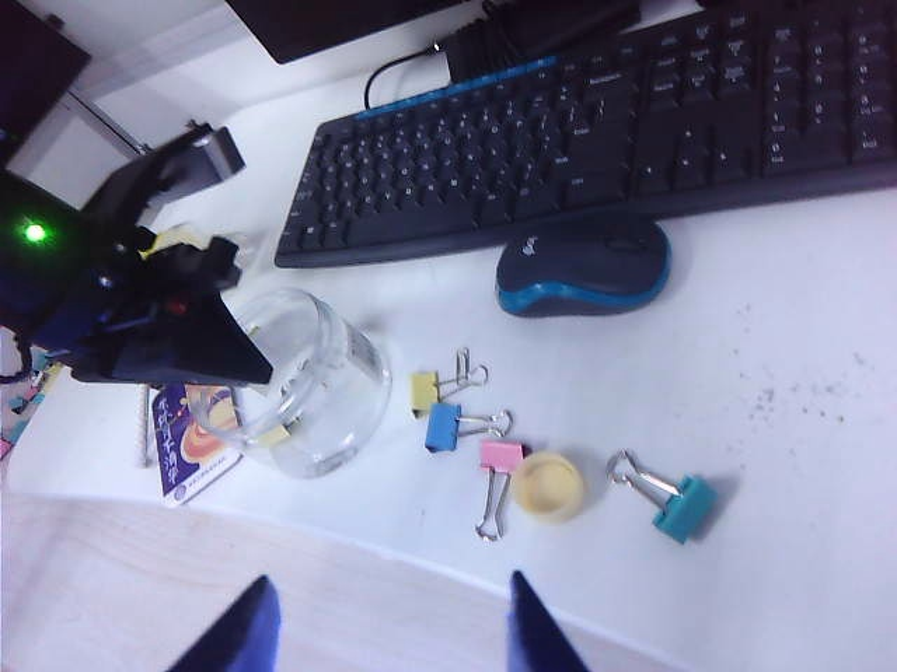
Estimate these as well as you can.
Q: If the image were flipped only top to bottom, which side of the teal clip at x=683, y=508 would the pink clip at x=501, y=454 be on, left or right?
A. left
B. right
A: A.
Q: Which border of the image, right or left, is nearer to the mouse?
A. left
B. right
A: B.
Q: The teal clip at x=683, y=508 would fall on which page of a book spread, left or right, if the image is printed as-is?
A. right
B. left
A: A.
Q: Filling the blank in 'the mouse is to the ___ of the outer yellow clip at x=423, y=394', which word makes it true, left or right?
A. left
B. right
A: B.
